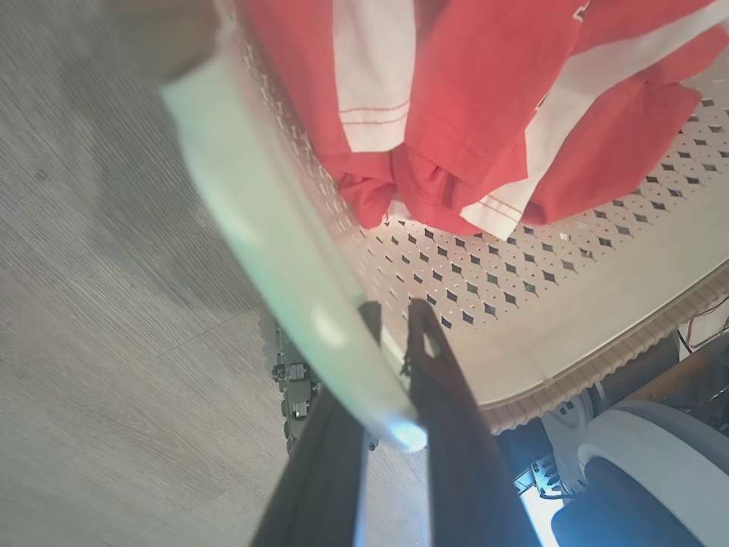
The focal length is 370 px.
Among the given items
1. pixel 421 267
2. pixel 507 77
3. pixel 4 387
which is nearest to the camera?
pixel 507 77

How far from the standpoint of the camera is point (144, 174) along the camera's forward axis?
391mm

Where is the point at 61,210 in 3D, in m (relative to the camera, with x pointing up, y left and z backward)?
(0.062, 0.299, -0.390)

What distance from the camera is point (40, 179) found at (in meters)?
0.372

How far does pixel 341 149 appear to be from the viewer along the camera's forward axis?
0.513 feet

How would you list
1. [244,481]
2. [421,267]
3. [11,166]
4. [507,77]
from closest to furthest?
1. [507,77]
2. [421,267]
3. [11,166]
4. [244,481]

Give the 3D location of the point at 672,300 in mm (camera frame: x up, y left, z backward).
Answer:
(-14, -158, -173)

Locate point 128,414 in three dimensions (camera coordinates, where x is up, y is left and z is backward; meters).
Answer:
(-0.190, 0.317, -0.535)

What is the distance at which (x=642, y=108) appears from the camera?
18.6 centimetres

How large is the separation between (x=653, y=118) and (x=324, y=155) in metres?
0.182

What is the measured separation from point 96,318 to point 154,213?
15.1 cm

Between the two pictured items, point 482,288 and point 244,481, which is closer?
point 482,288

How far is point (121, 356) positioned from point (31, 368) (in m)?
0.096

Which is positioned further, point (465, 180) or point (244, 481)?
point (244, 481)

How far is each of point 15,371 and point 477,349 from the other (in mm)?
547

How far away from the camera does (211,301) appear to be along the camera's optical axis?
47.9cm

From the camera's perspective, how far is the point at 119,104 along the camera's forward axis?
0.356 meters

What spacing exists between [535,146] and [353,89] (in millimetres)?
99

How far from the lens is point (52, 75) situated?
333mm

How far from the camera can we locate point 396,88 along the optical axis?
0.138 meters

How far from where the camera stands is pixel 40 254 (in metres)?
0.406
